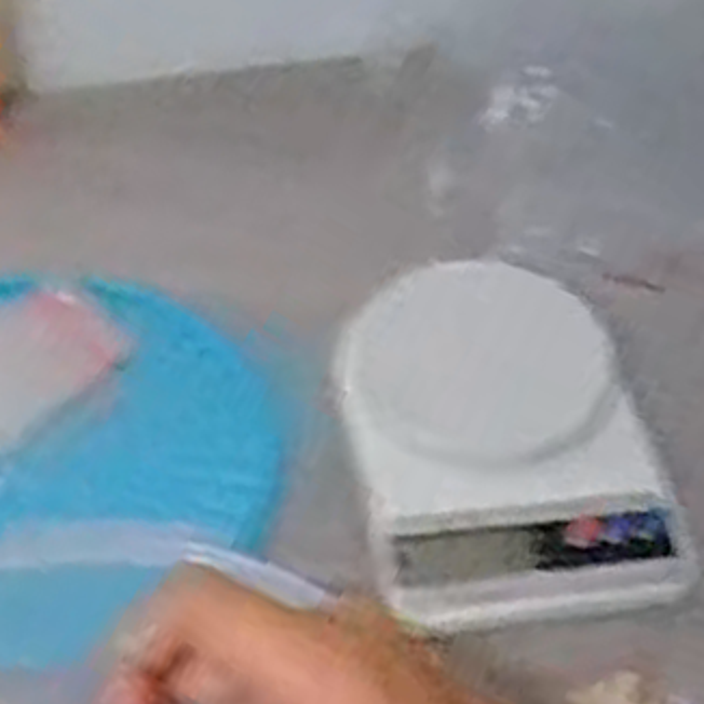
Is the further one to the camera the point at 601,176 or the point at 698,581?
the point at 601,176

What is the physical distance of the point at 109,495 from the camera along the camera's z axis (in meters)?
0.68

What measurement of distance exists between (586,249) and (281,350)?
0.19m

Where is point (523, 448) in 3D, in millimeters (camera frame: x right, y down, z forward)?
(74, 41, 687)

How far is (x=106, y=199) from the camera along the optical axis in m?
0.85

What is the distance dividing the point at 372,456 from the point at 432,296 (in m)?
0.09

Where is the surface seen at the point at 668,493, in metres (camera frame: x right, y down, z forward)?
(0.137, 0.061, 0.689)

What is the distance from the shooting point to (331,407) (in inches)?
27.39

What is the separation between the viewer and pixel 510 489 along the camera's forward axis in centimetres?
67.9

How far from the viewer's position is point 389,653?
0.33 metres

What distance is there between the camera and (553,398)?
0.70m

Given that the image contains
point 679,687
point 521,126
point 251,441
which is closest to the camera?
point 679,687

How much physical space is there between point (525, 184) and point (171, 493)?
0.27 m

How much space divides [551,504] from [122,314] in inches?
8.54

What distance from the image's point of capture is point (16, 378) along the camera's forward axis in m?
0.71

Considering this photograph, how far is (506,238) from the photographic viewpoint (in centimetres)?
84.4

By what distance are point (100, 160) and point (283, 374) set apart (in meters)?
0.21

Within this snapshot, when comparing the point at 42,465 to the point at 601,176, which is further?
the point at 601,176

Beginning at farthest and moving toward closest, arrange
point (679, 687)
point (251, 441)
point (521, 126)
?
point (521, 126) > point (251, 441) > point (679, 687)

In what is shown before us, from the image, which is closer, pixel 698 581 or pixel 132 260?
pixel 698 581

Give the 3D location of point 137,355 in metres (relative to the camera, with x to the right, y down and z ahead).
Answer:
(-0.098, 0.001, 0.728)

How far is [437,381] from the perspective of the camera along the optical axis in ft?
2.29

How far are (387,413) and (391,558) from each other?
0.221ft
